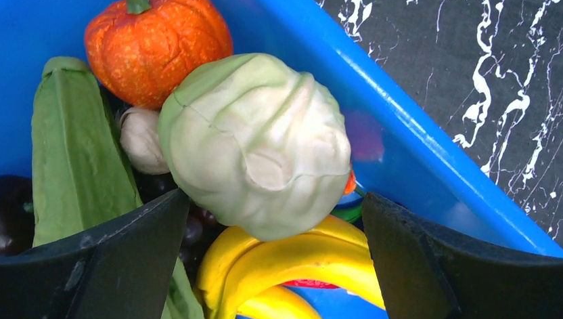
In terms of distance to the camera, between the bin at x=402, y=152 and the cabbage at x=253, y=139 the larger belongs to the bin.
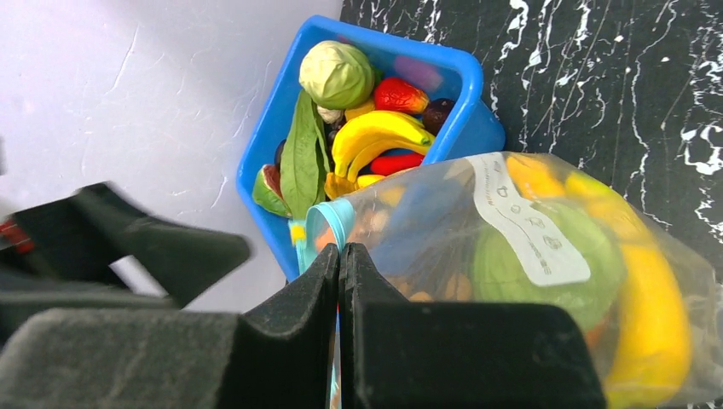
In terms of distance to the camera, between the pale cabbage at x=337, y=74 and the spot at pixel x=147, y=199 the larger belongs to the spot at pixel x=147, y=199.
